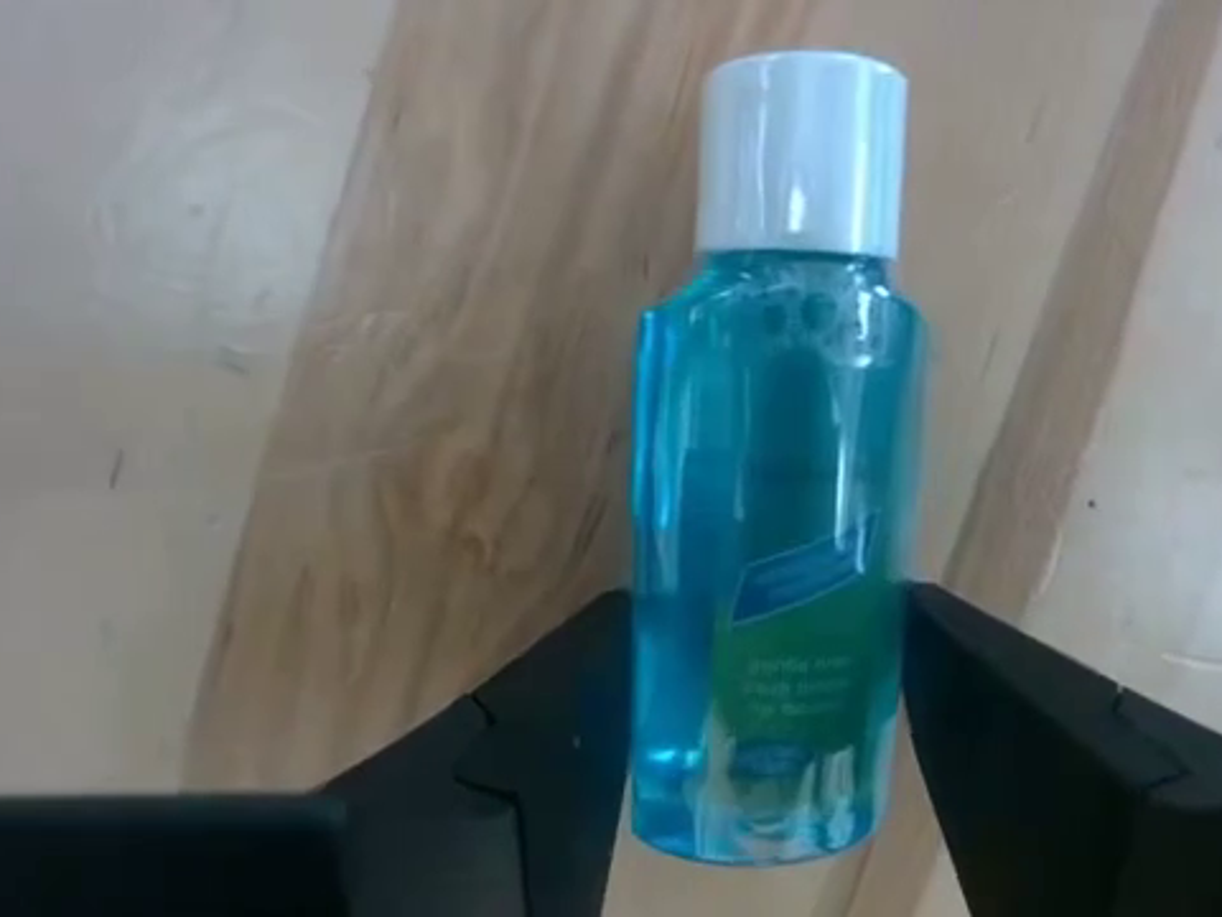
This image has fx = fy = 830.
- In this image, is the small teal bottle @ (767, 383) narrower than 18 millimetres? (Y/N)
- N.
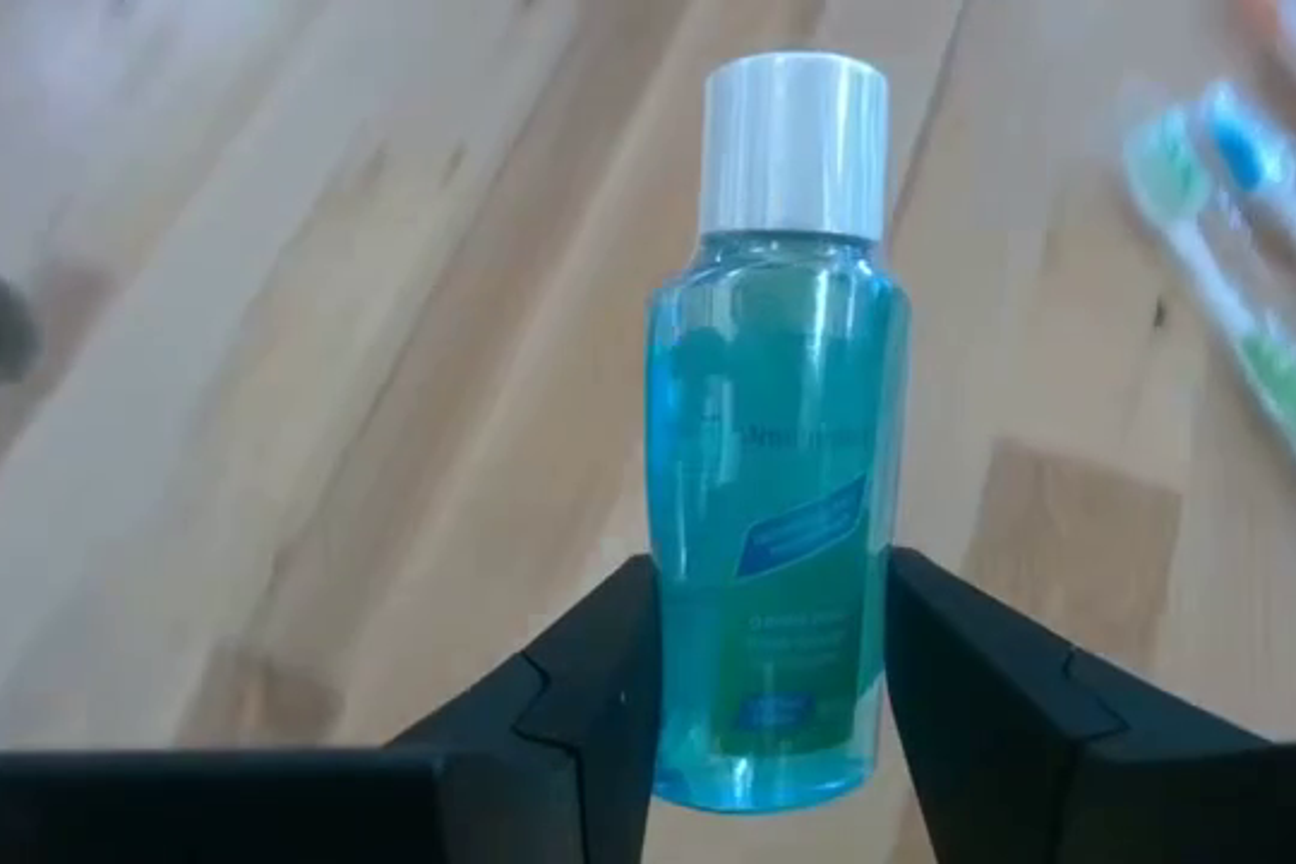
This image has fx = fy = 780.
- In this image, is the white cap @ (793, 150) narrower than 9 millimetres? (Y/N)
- N.
